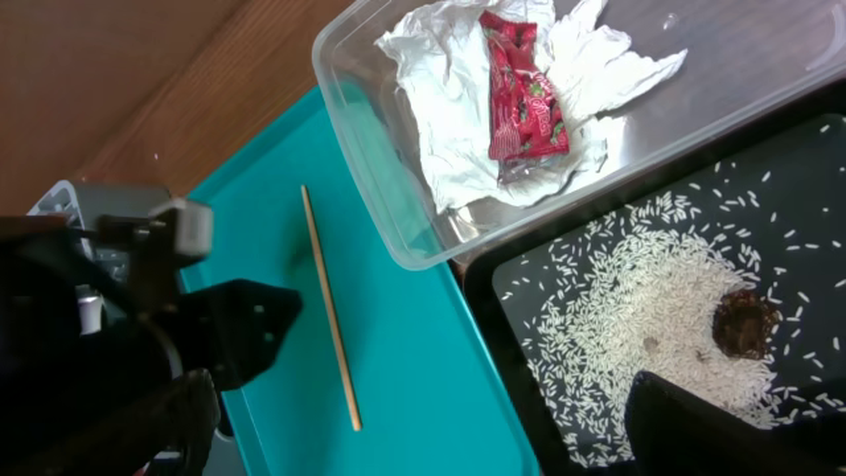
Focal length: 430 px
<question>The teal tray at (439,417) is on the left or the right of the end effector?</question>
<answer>right</answer>
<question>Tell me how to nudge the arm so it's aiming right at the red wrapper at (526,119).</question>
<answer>0.071 meters to the right and 0.023 meters up</answer>
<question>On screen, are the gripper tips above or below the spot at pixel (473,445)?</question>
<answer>above</answer>
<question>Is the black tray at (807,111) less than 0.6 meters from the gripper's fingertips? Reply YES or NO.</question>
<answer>YES</answer>
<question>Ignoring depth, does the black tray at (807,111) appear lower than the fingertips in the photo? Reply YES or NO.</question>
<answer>NO</answer>
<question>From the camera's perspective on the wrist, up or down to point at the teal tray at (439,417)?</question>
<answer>down</answer>
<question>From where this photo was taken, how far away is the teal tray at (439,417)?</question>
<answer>0.365 meters</answer>
